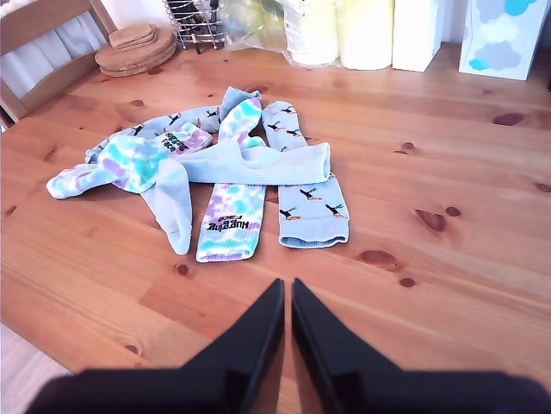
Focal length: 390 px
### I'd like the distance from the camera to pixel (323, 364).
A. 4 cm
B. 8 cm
B

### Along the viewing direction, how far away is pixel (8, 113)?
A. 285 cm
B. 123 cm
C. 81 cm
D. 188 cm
C

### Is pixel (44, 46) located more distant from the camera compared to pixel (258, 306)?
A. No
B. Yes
B

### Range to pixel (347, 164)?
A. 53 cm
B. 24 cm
A

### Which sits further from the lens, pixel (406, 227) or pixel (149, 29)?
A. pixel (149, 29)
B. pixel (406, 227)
A

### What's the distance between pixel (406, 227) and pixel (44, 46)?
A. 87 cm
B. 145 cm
A

